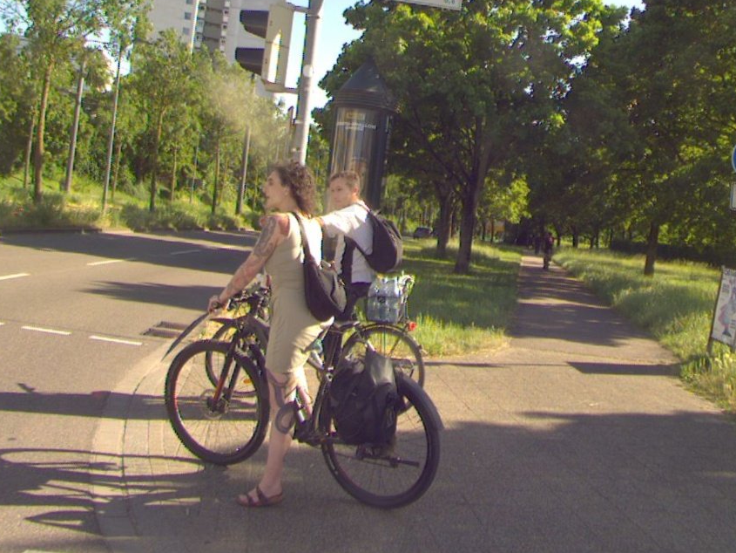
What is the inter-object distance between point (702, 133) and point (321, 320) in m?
25.9

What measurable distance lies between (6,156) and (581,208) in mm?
53383

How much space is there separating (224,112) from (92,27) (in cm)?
2036

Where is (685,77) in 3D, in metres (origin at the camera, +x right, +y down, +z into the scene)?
(9.93, -5.98, 25.82)

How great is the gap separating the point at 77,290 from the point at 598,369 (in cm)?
775

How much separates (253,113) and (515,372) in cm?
3749

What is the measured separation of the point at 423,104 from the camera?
910 inches

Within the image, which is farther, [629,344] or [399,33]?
[399,33]

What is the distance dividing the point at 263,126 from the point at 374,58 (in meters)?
33.2

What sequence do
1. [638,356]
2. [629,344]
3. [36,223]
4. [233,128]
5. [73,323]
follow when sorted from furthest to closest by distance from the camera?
[233,128]
[36,223]
[629,344]
[638,356]
[73,323]

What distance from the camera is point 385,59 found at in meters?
21.2

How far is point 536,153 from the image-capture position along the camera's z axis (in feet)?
88.0

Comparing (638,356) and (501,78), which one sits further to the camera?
(501,78)

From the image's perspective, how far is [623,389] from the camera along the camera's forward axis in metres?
8.75

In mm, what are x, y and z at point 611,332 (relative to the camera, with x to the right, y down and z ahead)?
(3902, 858, 13549)

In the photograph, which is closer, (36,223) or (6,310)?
(6,310)

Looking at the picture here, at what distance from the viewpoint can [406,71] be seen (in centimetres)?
2251

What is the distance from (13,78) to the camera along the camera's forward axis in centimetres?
4399

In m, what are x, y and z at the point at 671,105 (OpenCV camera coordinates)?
(10.28, -5.56, 28.03)

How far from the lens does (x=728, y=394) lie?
28.3 feet

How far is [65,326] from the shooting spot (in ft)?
32.4

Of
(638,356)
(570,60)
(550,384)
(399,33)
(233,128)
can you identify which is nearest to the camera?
(550,384)

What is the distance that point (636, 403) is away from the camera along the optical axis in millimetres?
8083
